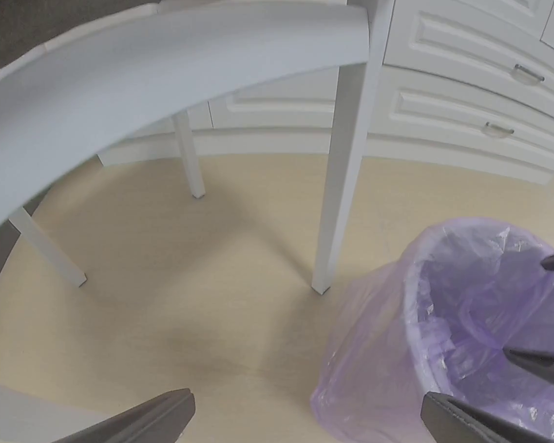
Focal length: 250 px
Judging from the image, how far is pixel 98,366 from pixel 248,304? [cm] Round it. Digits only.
29
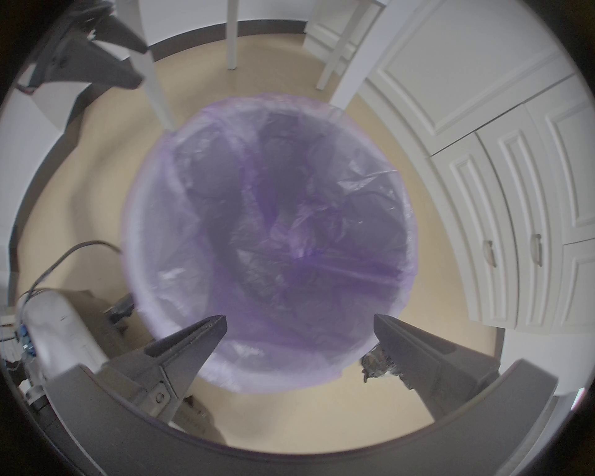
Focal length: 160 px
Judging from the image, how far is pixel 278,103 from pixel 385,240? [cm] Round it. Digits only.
16
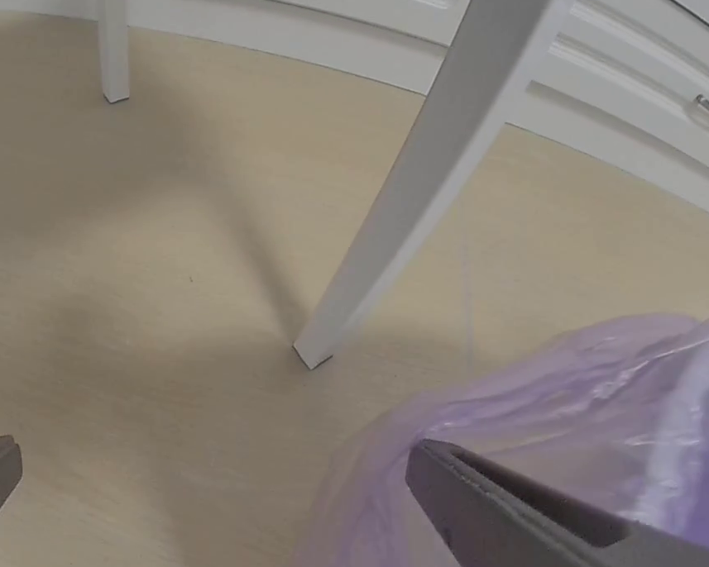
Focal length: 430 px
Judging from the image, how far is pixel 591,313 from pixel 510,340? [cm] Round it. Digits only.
13
